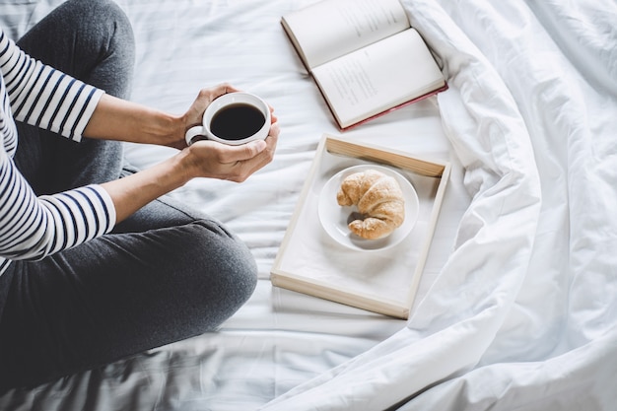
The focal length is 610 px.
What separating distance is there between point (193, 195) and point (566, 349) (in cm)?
63

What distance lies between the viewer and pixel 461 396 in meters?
0.76

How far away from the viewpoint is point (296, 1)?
1.31 metres

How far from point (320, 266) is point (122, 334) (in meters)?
0.33

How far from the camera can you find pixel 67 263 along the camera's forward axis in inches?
32.1

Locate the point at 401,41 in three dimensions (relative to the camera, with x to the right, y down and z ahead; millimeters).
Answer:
(180, -315, 1180)

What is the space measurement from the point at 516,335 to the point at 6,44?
0.79 metres

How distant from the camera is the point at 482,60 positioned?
1070 millimetres

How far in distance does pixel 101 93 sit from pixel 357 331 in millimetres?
532

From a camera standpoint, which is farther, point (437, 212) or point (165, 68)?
point (165, 68)

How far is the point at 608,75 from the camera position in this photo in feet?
3.19

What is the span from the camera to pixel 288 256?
1.00m

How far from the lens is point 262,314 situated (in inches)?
37.2

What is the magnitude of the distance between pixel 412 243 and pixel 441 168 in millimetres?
141

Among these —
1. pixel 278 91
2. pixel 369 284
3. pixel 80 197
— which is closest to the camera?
pixel 80 197

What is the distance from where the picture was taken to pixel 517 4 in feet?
3.64

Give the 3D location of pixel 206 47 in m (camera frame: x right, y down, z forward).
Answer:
(-0.21, -0.32, 1.24)

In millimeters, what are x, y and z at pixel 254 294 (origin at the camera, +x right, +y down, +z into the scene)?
(-84, 139, 962)

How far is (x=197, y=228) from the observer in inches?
34.4

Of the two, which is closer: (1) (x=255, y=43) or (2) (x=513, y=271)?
(2) (x=513, y=271)

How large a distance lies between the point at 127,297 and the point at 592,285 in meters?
0.61

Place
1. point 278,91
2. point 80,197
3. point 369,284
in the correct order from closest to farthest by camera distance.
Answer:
point 80,197 < point 369,284 < point 278,91

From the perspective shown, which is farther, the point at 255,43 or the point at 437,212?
the point at 255,43
